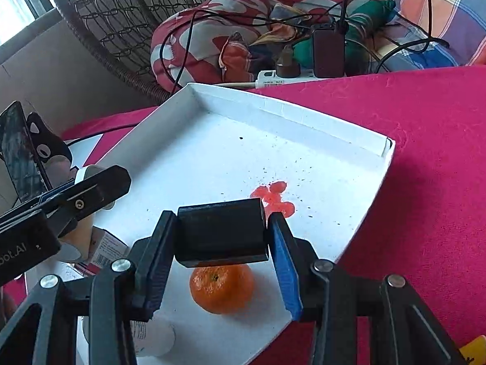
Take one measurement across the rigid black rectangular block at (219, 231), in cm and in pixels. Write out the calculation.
True span ≈ 3.1 cm
Edges: (216, 202), (223, 265)
Span in the image = sqrt((223 - 216)^2 + (265 - 202)^2) = 63 px
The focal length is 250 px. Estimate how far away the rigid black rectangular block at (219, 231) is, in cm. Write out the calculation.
Depth = focal length * true span / span in the image = 250 * 3.1 / 63 = 12.3 cm
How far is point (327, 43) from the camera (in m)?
0.270
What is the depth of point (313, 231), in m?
0.165
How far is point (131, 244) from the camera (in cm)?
22.2
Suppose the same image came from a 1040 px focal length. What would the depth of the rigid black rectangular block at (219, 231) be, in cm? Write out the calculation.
Depth = focal length * true span / span in the image = 1040 * 3.1 / 63 = 51.2 cm
